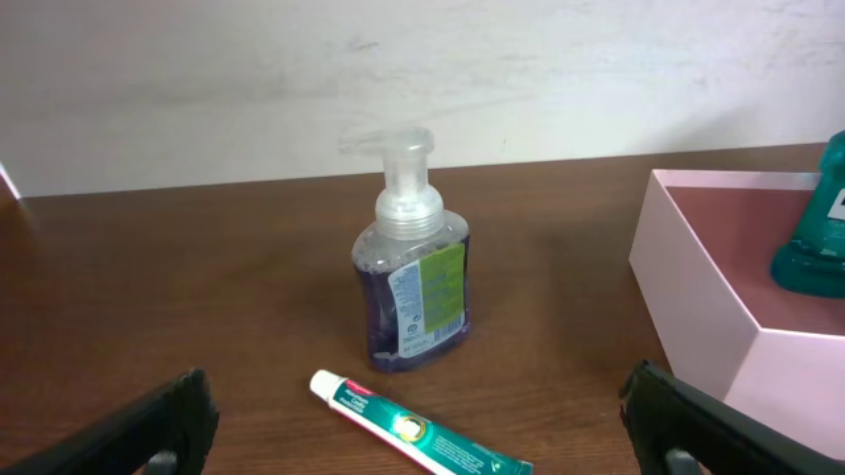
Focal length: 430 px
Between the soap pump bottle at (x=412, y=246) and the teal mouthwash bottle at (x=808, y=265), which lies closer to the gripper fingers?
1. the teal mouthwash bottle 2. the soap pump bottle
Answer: 2. the soap pump bottle
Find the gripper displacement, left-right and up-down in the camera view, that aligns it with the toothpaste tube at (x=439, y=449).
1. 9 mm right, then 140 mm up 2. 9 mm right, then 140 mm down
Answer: 2. 9 mm right, then 140 mm down
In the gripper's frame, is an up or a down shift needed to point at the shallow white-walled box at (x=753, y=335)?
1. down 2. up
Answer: 1. down
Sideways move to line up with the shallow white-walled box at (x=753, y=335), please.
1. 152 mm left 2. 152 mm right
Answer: 2. 152 mm right
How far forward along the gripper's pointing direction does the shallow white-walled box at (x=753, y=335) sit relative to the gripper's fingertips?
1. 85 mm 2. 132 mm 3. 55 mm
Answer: 1. 85 mm
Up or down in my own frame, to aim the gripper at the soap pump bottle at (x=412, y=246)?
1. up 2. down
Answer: 2. down
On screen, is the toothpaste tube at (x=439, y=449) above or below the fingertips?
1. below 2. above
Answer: 1. below
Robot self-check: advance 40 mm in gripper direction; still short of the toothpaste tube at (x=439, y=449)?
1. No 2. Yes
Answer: 2. Yes
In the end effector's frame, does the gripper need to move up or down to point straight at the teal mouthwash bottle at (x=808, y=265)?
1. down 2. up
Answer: 1. down
